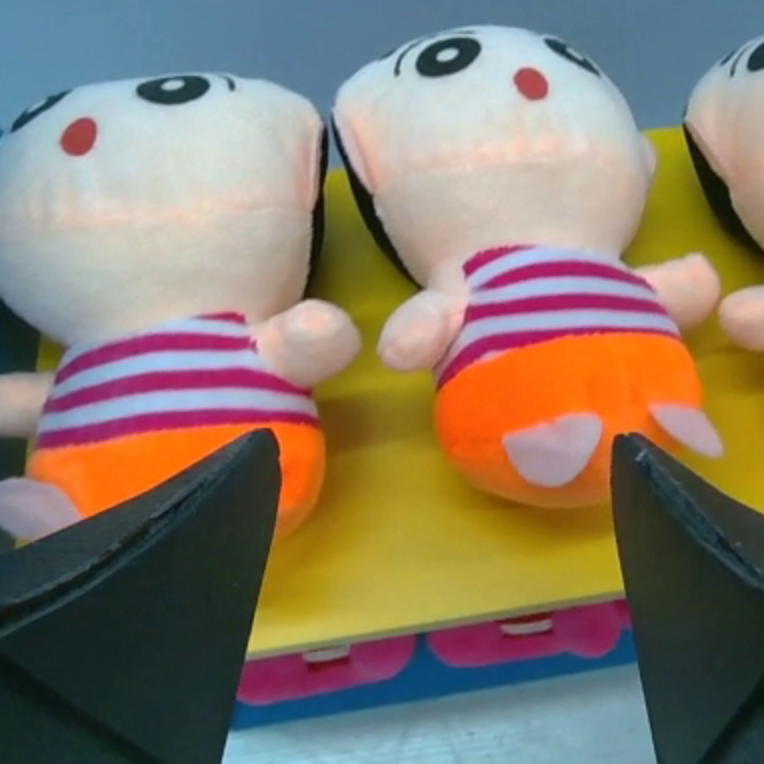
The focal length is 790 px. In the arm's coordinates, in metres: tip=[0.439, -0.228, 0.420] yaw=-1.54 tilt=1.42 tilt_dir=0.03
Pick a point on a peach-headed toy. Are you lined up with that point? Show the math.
Peach-headed toy: at (503, 163)
Where the gripper would land if it went straight down: (456, 606)
Error right in the image ≈ 0.012 m
Error up in the image ≈ 0.113 m
Image right, in the arm's axes = (cos(yaw), sin(yaw)) = (cos(-1.54), sin(-1.54)) = (0.031, -1.000)
Image up, in the arm's axes = (-sin(yaw), cos(yaw)) = (1.000, 0.031)
Move = error right × image right + error up × image up = 0.012 × (0.031, -1.000) + 0.113 × (1.000, 0.031) = (0.113, -0.008) m
Goal = tip + move = (0.439, -0.228) + (0.113, -0.008) = (0.552, -0.236) m
Length of the move = √(0.113² + (-0.008)²) = 0.113 m
Lined up (within 0.02 m)? 0.113 ≥ 0.02, so no
